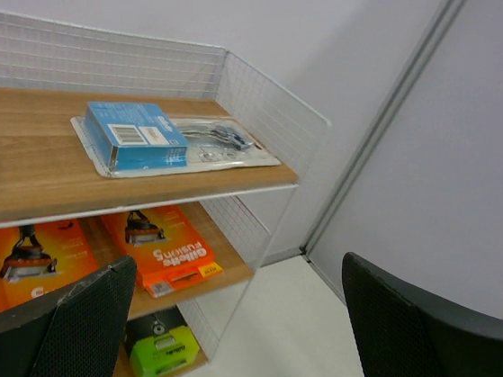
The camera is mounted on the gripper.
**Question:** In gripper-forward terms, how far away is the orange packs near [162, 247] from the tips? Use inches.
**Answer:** Roughly 7in.

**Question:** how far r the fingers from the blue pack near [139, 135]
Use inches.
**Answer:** I'd put it at 8in.

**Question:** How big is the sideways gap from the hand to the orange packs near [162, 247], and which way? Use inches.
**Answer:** Around 4in to the left.

